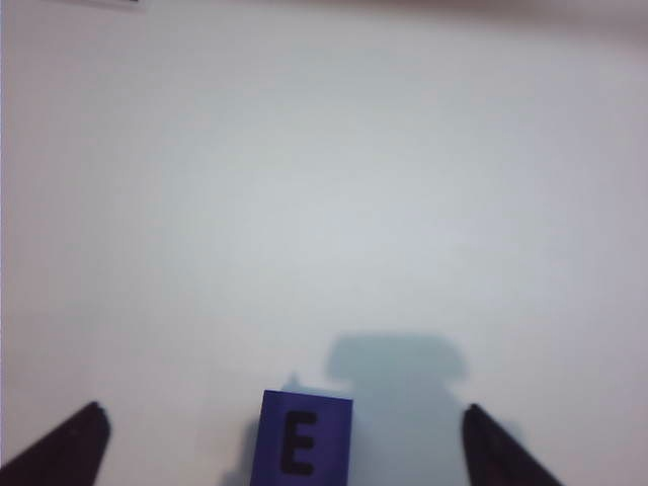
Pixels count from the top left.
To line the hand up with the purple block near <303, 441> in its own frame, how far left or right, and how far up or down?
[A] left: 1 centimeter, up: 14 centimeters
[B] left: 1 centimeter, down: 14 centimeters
B
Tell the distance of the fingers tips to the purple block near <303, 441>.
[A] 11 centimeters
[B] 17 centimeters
B
